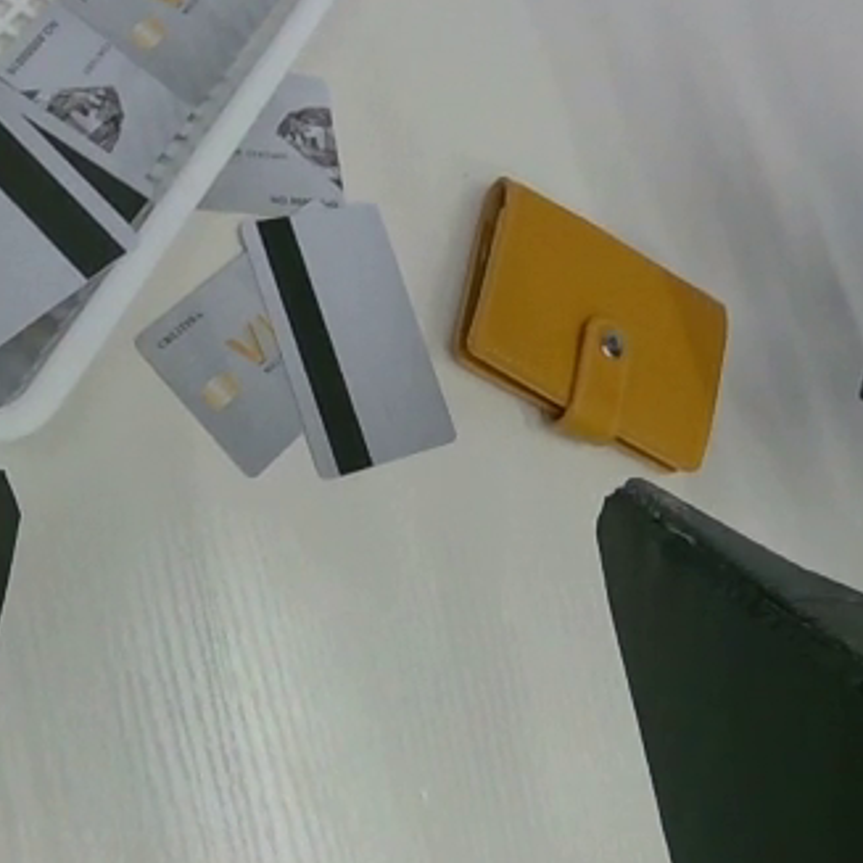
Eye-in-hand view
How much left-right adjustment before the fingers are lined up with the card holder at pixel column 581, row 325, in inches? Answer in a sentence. With respect to the gripper tips, the lateral displacement of the card holder at pixel column 581, row 325 is 3.8 in right.
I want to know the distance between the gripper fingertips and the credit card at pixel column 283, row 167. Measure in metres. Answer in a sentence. Right now, the credit card at pixel column 283, row 167 is 0.211 m from the gripper tips.
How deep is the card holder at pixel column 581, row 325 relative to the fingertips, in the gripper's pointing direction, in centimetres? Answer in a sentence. Counting only the direction the gripper points, the card holder at pixel column 581, row 325 is ahead of the jaw tips by 16.2 cm.
